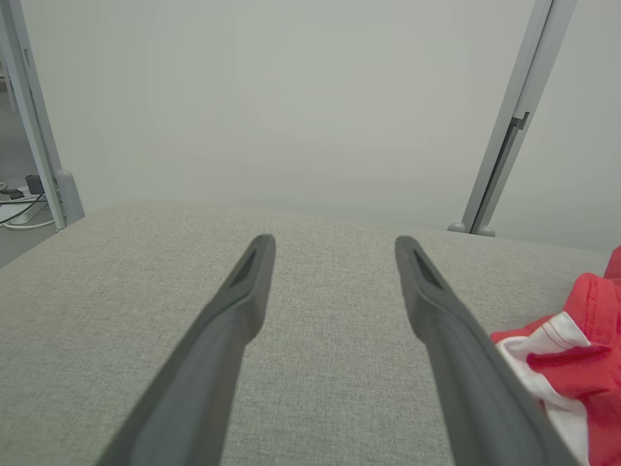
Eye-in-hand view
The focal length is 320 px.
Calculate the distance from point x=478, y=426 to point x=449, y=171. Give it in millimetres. Between point x=478, y=426 and point x=449, y=171, the distance is 683 mm.
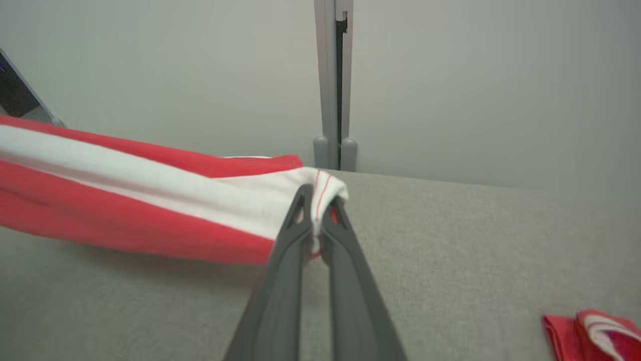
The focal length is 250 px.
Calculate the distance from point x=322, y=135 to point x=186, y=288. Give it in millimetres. Between point x=322, y=135 and point x=186, y=288, the distance is 454 mm.
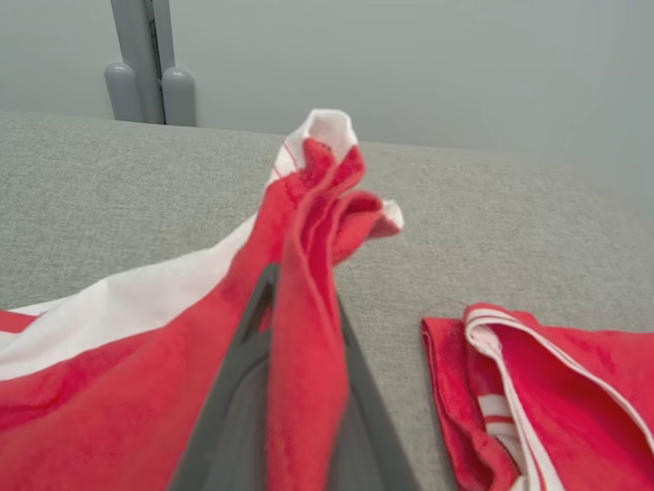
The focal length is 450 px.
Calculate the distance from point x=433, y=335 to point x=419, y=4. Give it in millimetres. Between point x=433, y=335 and point x=419, y=4, the distance is 414 mm.
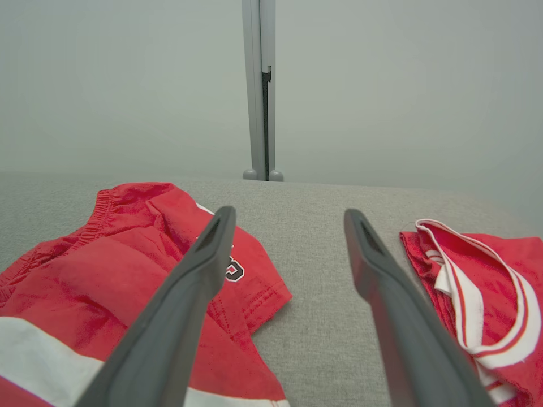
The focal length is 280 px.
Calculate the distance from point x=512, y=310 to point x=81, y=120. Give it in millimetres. Between point x=512, y=310 and point x=81, y=120, the distance is 947 mm.
